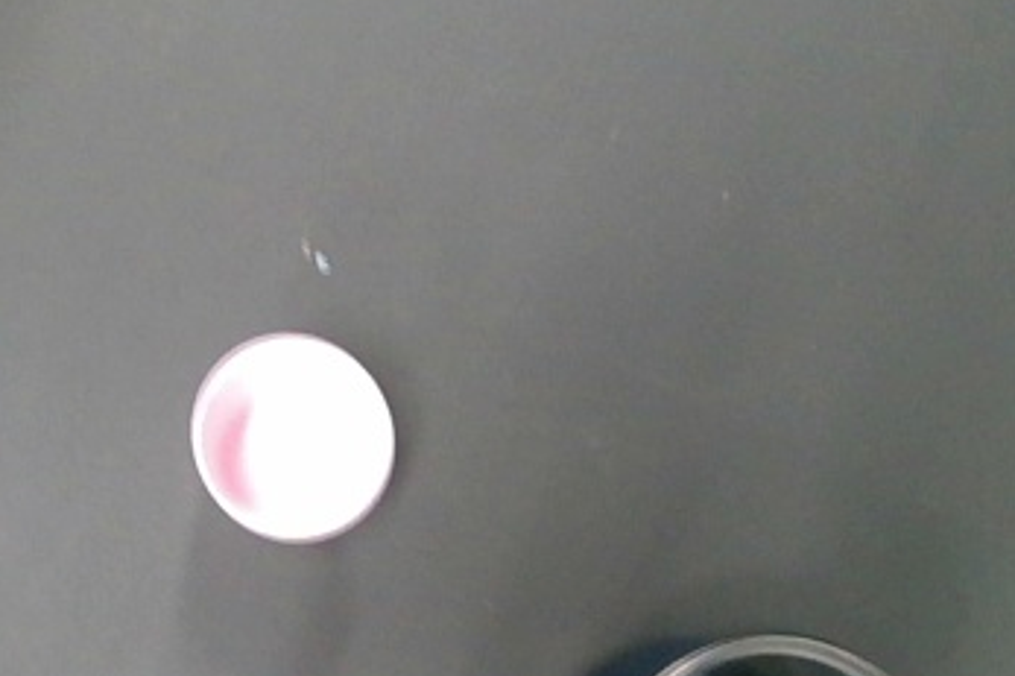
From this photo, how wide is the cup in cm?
About 7.8 centimeters.
